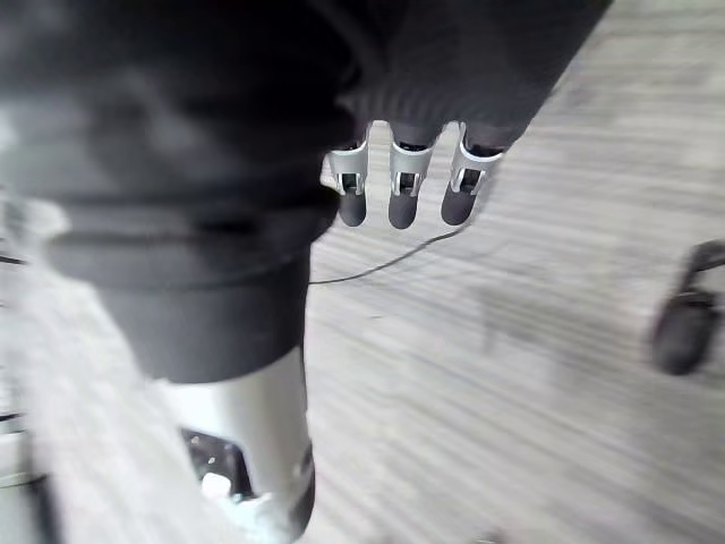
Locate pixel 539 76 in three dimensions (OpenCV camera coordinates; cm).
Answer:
(4.5, -5.0, 8.2)

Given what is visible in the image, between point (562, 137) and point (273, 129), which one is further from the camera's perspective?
point (562, 137)

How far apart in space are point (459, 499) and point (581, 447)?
0.232 m

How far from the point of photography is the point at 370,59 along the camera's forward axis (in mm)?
67

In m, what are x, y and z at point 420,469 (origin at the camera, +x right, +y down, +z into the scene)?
(0.129, 0.357, 0.664)

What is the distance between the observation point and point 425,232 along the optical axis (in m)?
0.668

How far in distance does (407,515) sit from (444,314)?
40.4cm

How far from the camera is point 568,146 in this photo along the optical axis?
0.562 meters

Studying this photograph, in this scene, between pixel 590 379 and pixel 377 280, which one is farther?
pixel 377 280

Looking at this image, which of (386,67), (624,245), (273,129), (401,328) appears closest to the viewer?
(273,129)

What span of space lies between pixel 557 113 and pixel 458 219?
530mm

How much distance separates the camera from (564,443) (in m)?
0.546

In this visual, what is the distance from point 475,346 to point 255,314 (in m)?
0.618

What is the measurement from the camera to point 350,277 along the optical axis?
755mm

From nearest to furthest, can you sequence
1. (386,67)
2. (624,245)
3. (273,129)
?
(273,129)
(386,67)
(624,245)

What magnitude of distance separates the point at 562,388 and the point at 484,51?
0.605 metres

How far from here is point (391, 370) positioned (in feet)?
2.308

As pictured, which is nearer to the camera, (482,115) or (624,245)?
(482,115)

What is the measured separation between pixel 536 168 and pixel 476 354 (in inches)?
13.29

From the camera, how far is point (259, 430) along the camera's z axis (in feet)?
0.230

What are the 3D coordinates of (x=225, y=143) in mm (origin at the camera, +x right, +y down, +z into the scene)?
(-18, -20, 47)

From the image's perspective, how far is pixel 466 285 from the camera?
63.3 centimetres

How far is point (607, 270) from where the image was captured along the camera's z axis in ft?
1.742
